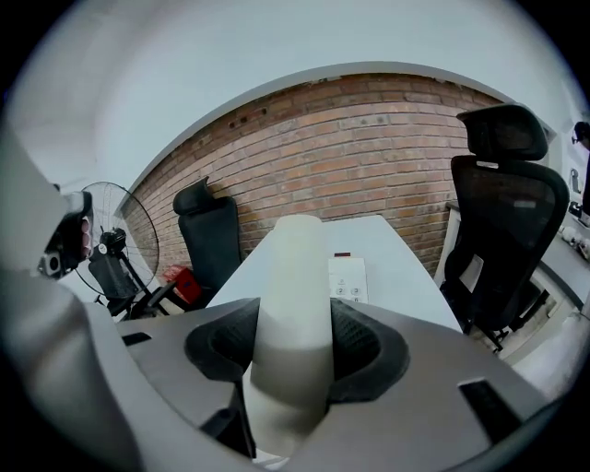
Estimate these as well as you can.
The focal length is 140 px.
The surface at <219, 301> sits 36.3 centimeters from the camera.
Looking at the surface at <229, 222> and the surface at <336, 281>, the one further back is the surface at <229, 222>.
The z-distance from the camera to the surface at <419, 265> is 29.2 centimeters.
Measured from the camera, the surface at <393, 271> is 31.5 centimeters away.
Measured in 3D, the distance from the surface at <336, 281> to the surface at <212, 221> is 76.7 centimeters.
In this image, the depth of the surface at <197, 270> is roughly 85.8 centimeters.
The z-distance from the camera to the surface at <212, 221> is 74.9 centimeters.
